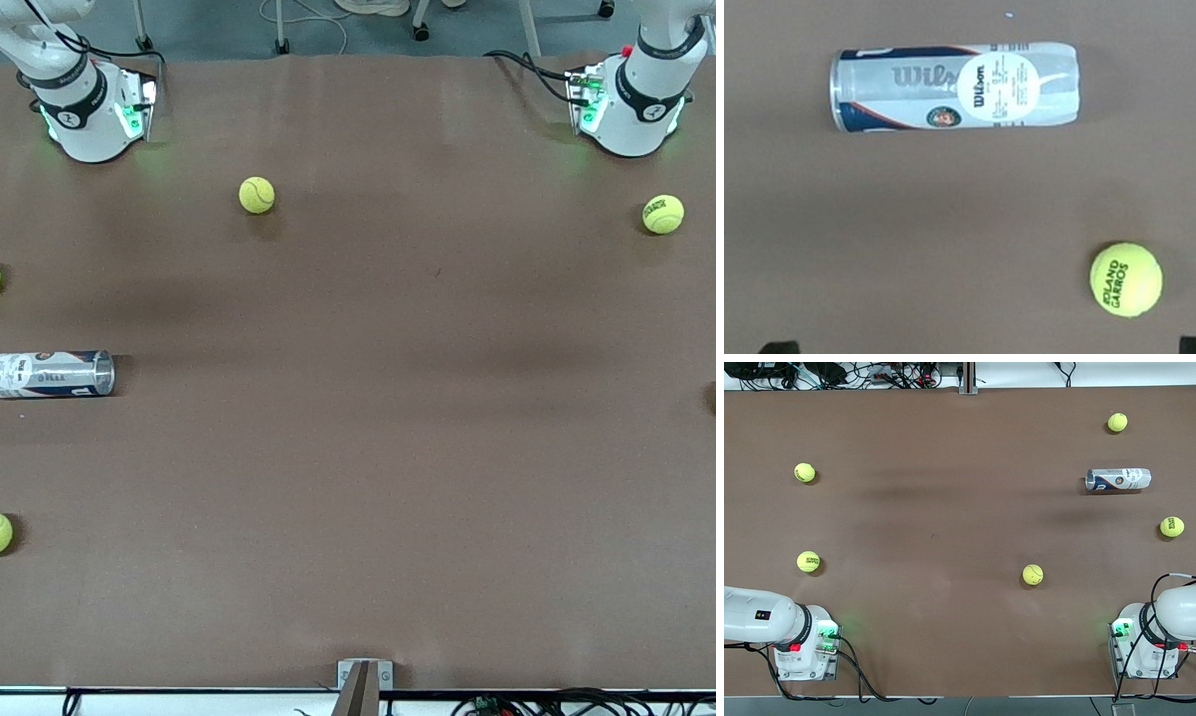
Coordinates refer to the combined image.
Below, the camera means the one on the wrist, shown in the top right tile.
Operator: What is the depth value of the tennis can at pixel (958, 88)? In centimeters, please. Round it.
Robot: Estimated at 54 cm.
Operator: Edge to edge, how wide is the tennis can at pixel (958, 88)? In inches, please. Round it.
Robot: Best guess: 3 in.
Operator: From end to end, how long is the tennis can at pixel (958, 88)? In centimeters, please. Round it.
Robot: Approximately 21 cm.
